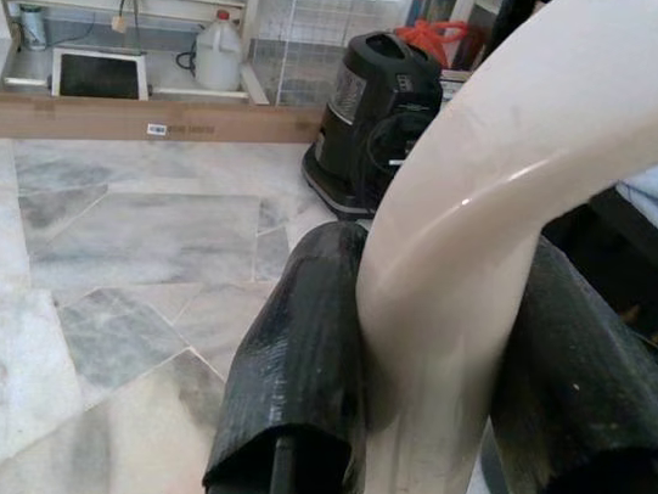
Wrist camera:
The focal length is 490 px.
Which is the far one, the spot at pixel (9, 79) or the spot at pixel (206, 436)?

spot at pixel (9, 79)

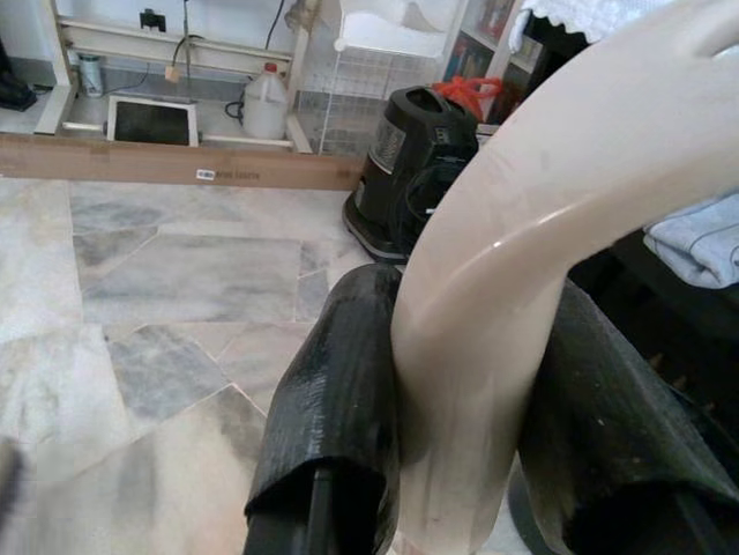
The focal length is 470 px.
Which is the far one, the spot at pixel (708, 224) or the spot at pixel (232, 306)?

spot at pixel (232, 306)

